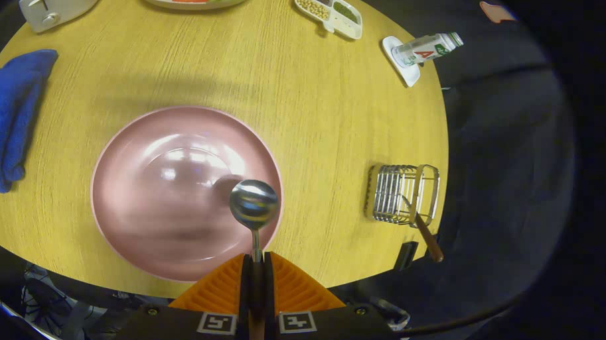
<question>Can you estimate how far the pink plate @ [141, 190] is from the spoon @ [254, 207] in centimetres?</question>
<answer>13.8</answer>
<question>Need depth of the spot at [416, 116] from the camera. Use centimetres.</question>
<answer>47.6</answer>
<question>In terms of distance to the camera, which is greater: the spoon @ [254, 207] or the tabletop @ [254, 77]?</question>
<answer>tabletop</answer>
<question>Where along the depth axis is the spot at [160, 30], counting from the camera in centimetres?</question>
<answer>18.9</answer>
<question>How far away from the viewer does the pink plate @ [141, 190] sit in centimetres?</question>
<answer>18.0</answer>
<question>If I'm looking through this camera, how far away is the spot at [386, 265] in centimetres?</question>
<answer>42.2</answer>
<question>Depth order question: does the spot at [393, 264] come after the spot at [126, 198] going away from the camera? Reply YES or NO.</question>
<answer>YES</answer>
